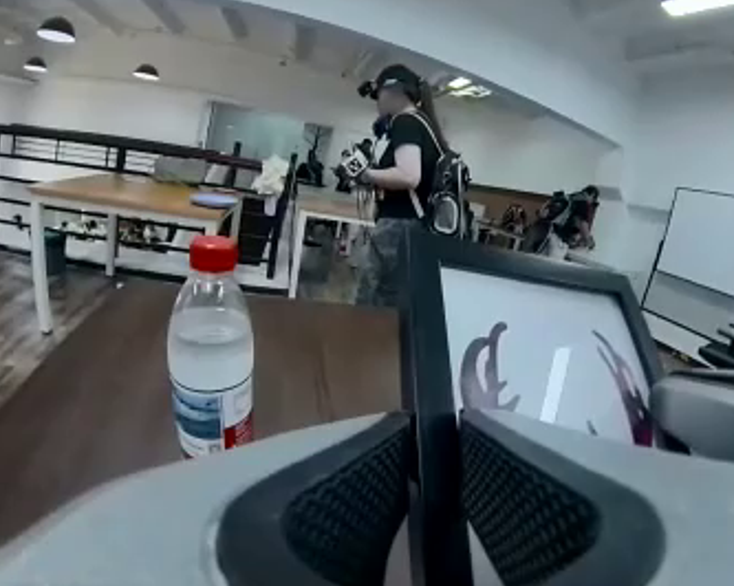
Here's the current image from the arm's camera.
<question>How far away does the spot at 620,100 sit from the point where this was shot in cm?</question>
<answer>267</answer>
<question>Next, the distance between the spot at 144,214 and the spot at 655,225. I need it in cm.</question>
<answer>427</answer>
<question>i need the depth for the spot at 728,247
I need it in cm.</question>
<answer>190</answer>
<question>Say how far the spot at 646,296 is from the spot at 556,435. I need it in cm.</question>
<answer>388</answer>
